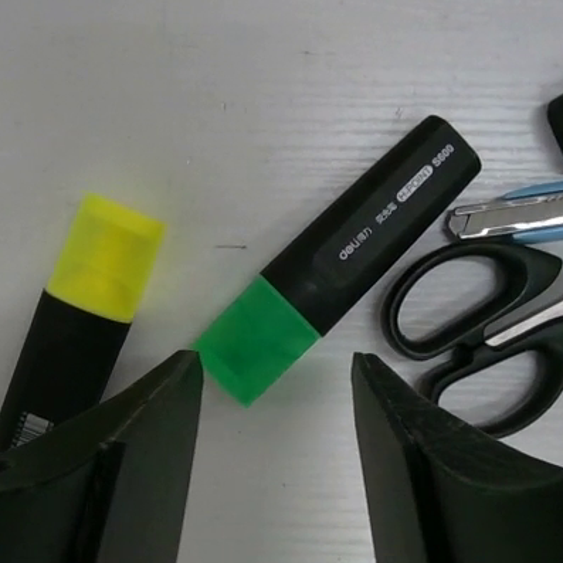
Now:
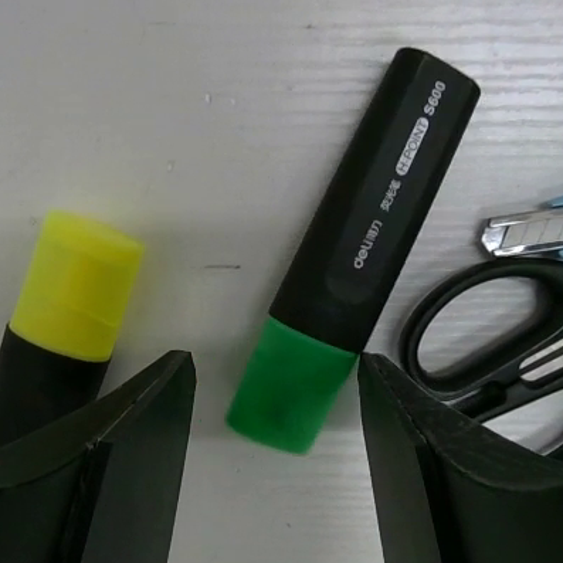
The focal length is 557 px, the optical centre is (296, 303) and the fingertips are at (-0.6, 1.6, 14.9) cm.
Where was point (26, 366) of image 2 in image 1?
[59, 322]
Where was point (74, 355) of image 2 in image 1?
[101, 314]
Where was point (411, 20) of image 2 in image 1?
[389, 52]
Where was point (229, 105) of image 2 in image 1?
[239, 113]
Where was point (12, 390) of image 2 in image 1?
[45, 344]
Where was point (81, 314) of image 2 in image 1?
[110, 278]
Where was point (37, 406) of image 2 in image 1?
[67, 356]
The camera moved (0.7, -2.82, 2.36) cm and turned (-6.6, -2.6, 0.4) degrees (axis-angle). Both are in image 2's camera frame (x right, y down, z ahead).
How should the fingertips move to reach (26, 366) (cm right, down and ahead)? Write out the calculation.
Same point in image 1: (59, 322)
Lens distortion: small
With the camera's turn undone = (59, 322) rotated by (6.6, 2.6, -0.4) degrees = (88, 260)
Disparity in y = 260 - 366 = -106 px
Pixels from centre = 260 - 303 = -43 px
Depth = (focal length * move down - pixels from centre * move ahead) / disparity = (557 * (-2.82) - (-43) * 2.36) / (-106) = (-1570.74 - (-101.48)) / (-106) = -1469.26 / (-106) = 13.9 cm
Right of the camera = (x - centre x) * depth / focal length = (26 - 296) * 13.9 / 557 = -6.7 cm
Down from the camera = (y - centre y) * depth / focal length = (366 - 303) * 13.9 / 557 = 1.6 cm
Offset = (right, down, depth) - fingertips = (-6.7, 1.6, 13.9) - (-0.6, 1.6, 14.9) = (-6.1, 0.0, -1.0) cm
Between the fingers? no
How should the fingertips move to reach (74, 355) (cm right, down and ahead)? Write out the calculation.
Same point in image 1: (101, 314)
Lens distortion: small
With the camera's turn undone = (101, 314) rotated by (6.6, 2.6, -0.4) degrees = (128, 251)
Disparity in y = 251 - 355 = -104 px
Pixels from centre = 251 - 303 = -52 px
Depth = (focal length * move down - pixels from centre * move ahead) / disparity = (557 * (-2.82) - (-52) * 2.36) / (-104) = (-1570.74 - (-122.72)) / (-104) = -1448.02 / (-104) = 13.9 cm
Right of the camera = (x - centre x) * depth / focal length = (74 - 296) * 13.9 / 557 = -5.5 cm
Down from the camera = (y - centre y) * depth / focal length = (355 - 303) * 13.9 / 557 = 1.3 cm
Offset = (right, down, depth) - fingertips = (-5.5, 1.3, 13.9) - (-0.6, 1.6, 14.9) = (-4.9, -0.3, -1.0) cm
Between the fingers? maybe
